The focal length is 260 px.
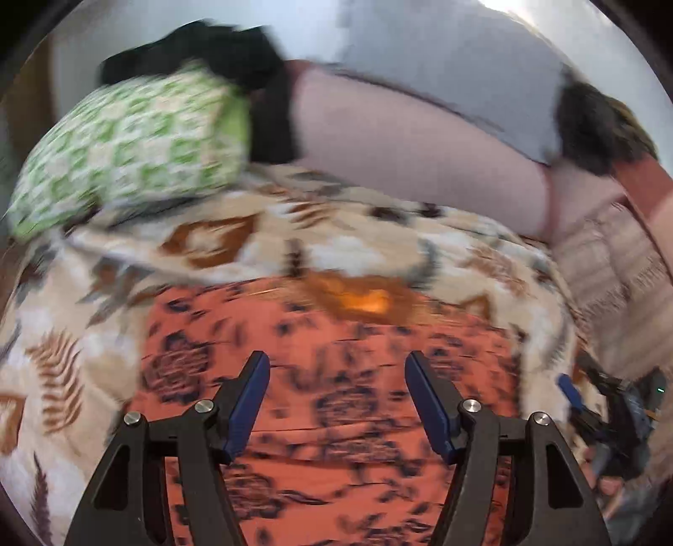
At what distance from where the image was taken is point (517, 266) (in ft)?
1.519

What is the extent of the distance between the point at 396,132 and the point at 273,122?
22.2 centimetres

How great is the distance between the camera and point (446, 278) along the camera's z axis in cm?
39.1

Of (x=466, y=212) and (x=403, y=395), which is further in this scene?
(x=466, y=212)

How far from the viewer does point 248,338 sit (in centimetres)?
24.8

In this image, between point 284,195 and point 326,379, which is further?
point 284,195

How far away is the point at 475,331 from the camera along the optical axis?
13.04 inches

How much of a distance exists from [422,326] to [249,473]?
0.263 m

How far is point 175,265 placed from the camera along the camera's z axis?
0.926ft

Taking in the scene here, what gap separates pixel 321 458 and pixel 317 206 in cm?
35.3

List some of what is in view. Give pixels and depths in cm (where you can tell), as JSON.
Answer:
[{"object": "green-and-white patterned pillow", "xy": [125, 147]}, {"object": "pink bolster", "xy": [420, 139], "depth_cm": 40.9}, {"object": "beige leaf-patterned blanket", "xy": [358, 234], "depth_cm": 38.9}, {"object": "orange garment", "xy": [336, 398], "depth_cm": 23.7}, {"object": "grey pillow", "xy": [454, 71]}]

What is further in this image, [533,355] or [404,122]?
[404,122]

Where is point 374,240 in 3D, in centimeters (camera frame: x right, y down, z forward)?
(6.0, -7.5, 39.1)

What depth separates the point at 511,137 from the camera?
0.450 m

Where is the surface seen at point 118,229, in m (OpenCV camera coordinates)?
(-0.324, -0.090, 0.277)

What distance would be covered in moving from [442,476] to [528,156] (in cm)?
73.7

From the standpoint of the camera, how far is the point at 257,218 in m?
0.359

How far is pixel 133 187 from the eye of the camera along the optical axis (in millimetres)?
278
